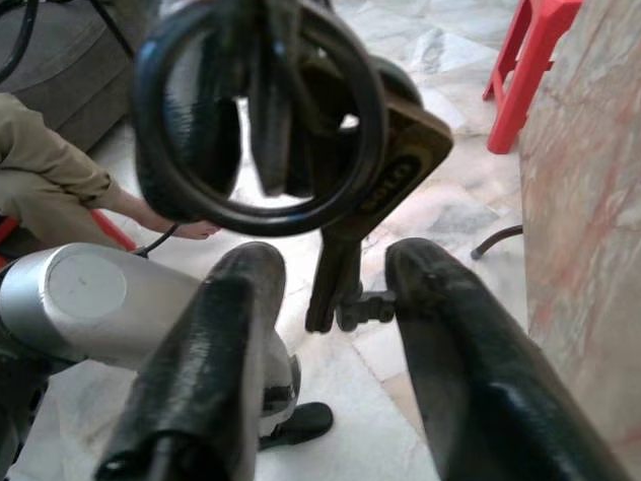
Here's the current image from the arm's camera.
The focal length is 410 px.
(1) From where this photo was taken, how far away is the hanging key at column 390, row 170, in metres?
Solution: About 0.082 metres from the camera.
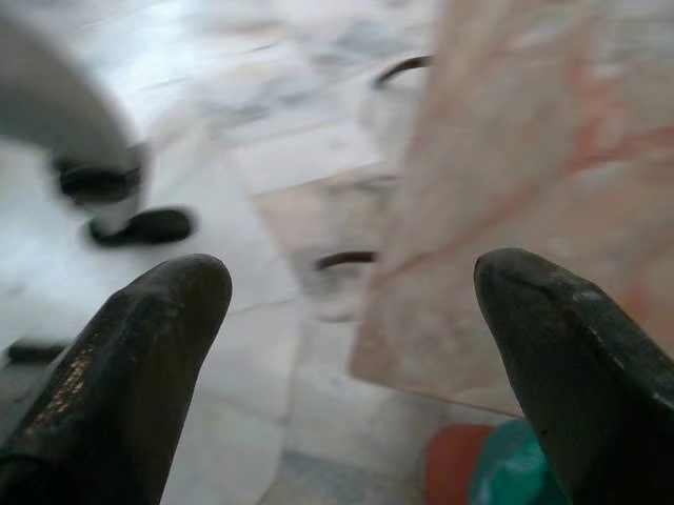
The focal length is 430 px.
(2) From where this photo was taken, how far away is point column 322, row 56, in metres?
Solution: About 0.976 metres from the camera.
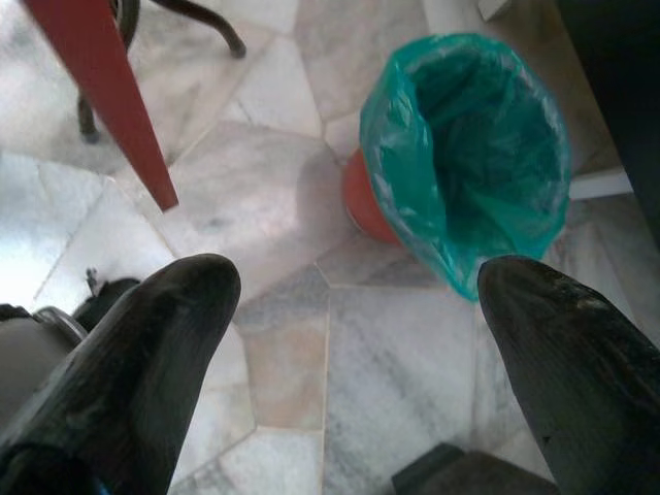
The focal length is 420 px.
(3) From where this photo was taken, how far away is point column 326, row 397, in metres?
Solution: About 0.684 metres from the camera.
